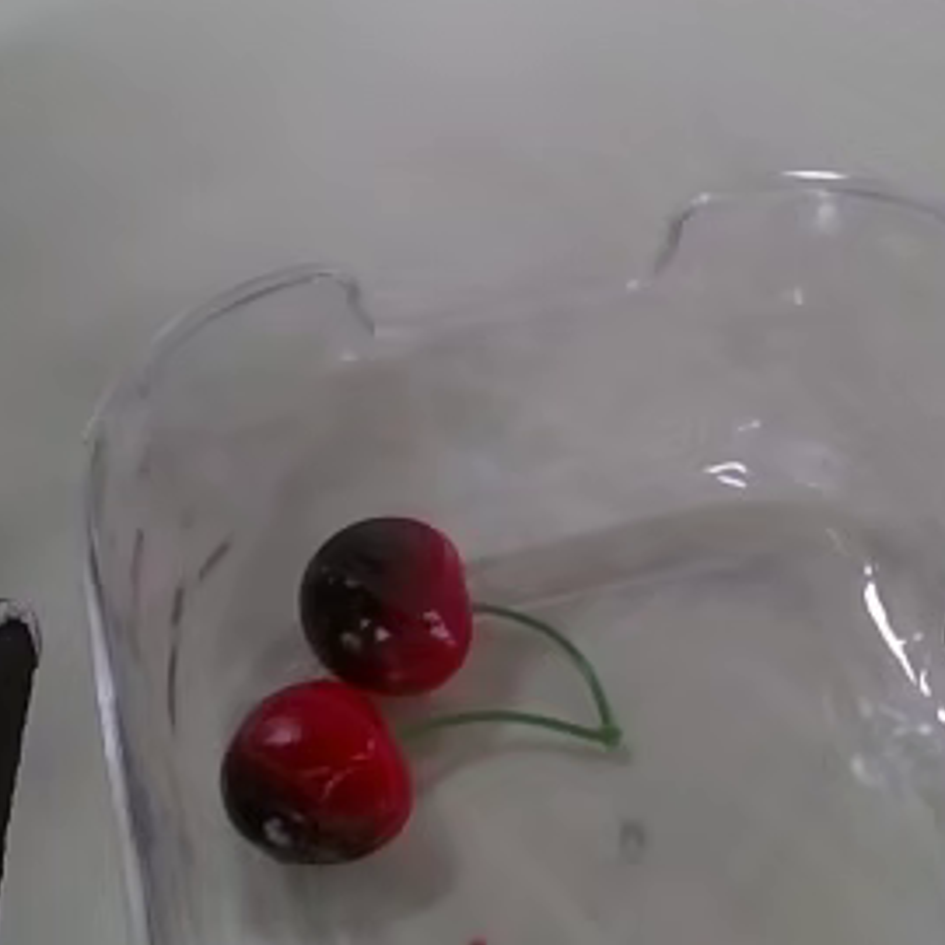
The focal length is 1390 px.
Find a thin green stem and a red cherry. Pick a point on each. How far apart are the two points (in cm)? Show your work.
Thin green stem: pixel (502, 614), depth ≈ 25.3 cm
Red cherry: pixel (316, 782), depth ≈ 22.2 cm
Difference across the image ≈ 4.1 cm
Depth difference = 25.3 - 22.2 = 3.1 cm
Straight-line distance = √(difference across the image² + depth difference²) = √(4.1² + 3.1²) = 5.1 cm
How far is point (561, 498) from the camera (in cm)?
27.2
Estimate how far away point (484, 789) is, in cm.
24.1
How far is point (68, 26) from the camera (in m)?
0.367
